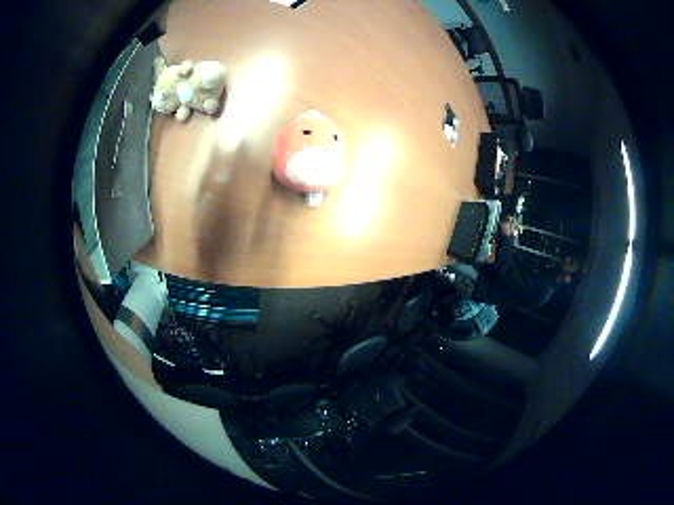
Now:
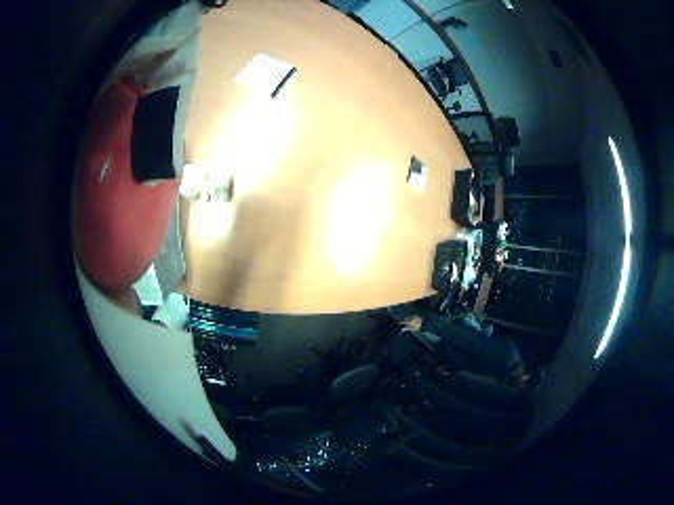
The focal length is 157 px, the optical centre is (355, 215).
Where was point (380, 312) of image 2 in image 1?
[386, 280]
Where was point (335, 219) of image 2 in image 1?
[368, 157]
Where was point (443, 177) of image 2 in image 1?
[471, 136]
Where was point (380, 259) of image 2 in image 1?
[412, 218]
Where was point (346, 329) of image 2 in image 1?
[352, 297]
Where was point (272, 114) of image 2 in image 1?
[291, 27]
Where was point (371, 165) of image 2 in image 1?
[409, 99]
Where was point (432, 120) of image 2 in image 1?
[461, 76]
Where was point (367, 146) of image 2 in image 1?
[404, 77]
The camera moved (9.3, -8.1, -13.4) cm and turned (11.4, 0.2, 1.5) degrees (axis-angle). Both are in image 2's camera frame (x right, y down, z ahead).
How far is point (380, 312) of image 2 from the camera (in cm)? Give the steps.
Match in image 1: (386, 280)
Lens distortion: too large to triangulate
Estimated depth: about 184.8 cm
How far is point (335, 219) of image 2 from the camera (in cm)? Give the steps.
Match in image 1: (368, 157)
Lens distortion: small
With the camera's turn undone = (368, 157) rotated by (-11.4, -0.2, -1.5) degrees = (366, 190)
Parallax in x = 366 - 335 = 31 px
Pixels from centre = 366 - 355 = 11 px
Depth = (focal length * move right - pixels from centre * move ahead) / parallax = (157 * 9.3 - 11 * (-13.4)) / 31 = (1460.1 - (-147.4)) / 31 = 1607.5 / 31 = 51.9 cm
